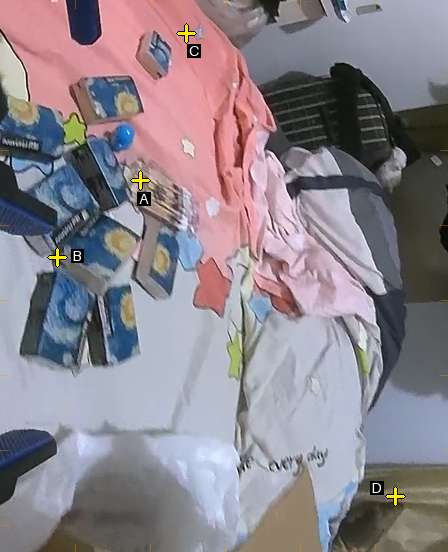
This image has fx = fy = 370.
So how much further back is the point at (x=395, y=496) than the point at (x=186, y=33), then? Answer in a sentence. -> That's about 573 millimetres.
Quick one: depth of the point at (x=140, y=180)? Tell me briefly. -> 363 millimetres.
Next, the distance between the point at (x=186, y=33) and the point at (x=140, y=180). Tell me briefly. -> Estimated: 354 millimetres.
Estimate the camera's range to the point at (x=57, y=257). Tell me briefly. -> About 257 millimetres.
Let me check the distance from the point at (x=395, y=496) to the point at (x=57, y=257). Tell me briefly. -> About 1409 millimetres apart.
